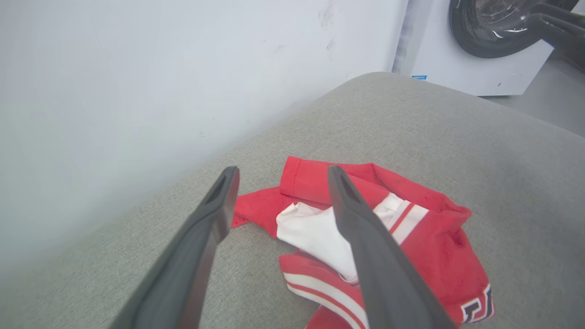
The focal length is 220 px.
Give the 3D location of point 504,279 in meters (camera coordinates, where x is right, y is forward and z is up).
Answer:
(0.219, 0.217, -0.128)

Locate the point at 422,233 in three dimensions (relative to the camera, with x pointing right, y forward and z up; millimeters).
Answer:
(108, 181, -63)

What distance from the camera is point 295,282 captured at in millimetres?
199

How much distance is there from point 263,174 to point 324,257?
169mm

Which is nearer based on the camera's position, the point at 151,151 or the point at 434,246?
the point at 434,246

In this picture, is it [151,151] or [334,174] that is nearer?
[334,174]

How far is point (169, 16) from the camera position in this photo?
388mm

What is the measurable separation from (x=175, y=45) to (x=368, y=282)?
0.489m

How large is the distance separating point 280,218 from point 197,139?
36.8cm

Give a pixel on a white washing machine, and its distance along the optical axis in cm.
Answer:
(475,69), 117.7 cm

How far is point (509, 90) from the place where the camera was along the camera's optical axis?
1302mm

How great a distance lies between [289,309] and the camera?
8.14 inches

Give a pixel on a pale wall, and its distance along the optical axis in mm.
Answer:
(136, 69), 387 mm

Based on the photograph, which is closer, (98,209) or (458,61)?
(98,209)

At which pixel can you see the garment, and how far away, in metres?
(434, 255), 0.173 metres

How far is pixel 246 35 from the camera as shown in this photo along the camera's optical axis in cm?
50.6

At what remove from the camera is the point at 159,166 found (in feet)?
1.614

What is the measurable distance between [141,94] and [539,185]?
2.162 ft

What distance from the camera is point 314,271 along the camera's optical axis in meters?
0.193

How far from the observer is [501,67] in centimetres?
119.1
